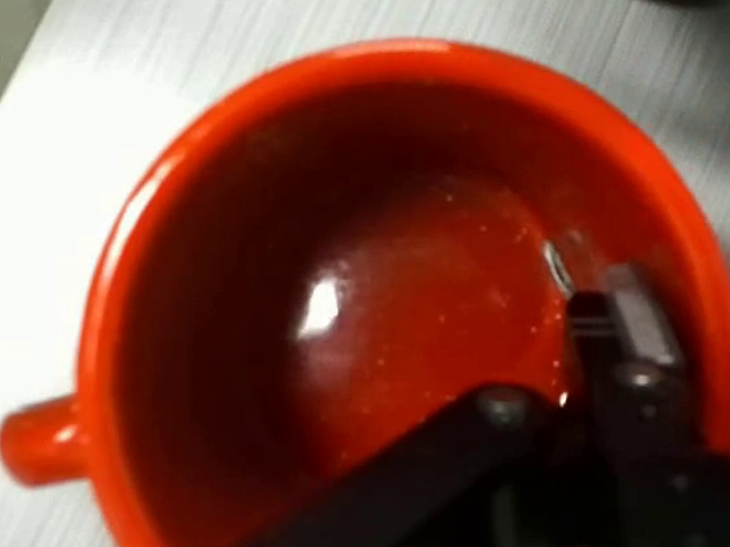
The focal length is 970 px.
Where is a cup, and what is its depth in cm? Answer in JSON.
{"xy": [413, 275], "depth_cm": 20.7}
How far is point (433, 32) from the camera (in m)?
0.226
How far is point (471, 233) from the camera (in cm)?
20.8
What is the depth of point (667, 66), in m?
0.229
